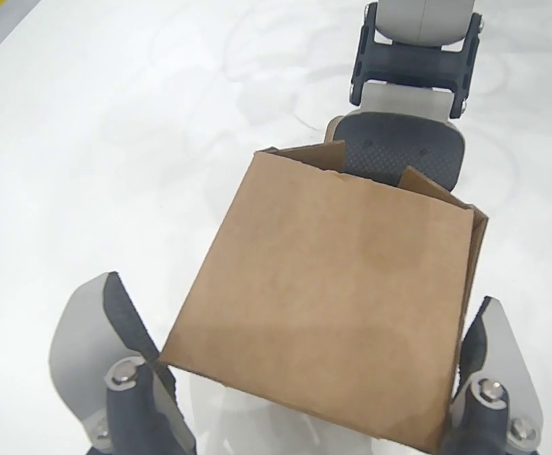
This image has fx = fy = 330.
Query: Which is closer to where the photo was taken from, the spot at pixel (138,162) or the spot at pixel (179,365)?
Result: Closer: the spot at pixel (179,365)
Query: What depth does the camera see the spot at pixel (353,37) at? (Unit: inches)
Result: Roughly 11.6 inches.
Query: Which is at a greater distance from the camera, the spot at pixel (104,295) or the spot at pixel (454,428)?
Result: The farther one is the spot at pixel (104,295).
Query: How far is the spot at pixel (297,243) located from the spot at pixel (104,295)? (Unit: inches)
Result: Approximately 2.3 inches.
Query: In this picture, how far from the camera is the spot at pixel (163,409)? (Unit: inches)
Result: I'd estimate 2.9 inches.
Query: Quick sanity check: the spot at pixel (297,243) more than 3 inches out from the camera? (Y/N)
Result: Y
